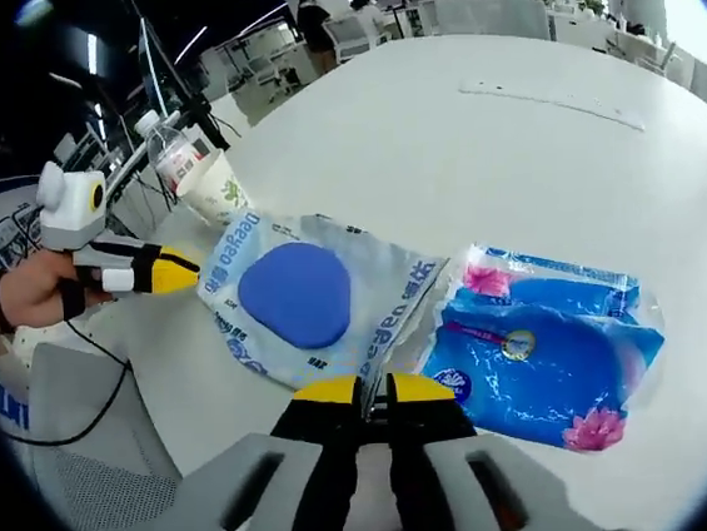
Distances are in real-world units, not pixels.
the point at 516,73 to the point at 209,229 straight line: 563 mm
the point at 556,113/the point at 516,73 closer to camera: the point at 556,113
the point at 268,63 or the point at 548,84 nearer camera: the point at 548,84
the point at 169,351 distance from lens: 223 mm
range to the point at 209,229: 319 mm
